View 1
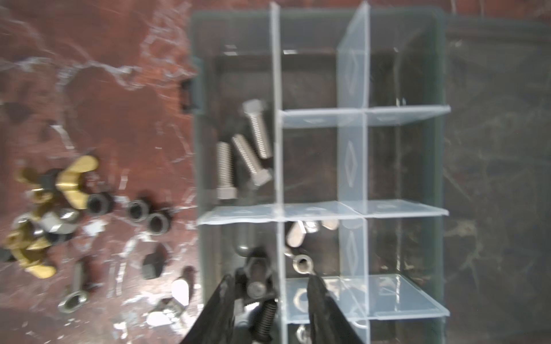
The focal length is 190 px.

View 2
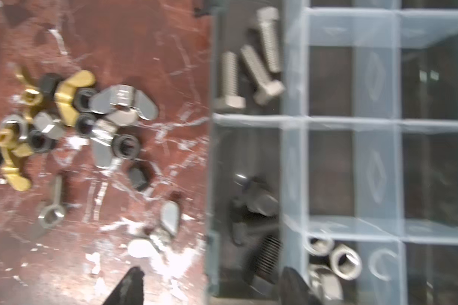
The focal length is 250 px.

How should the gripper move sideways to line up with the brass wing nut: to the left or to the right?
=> left
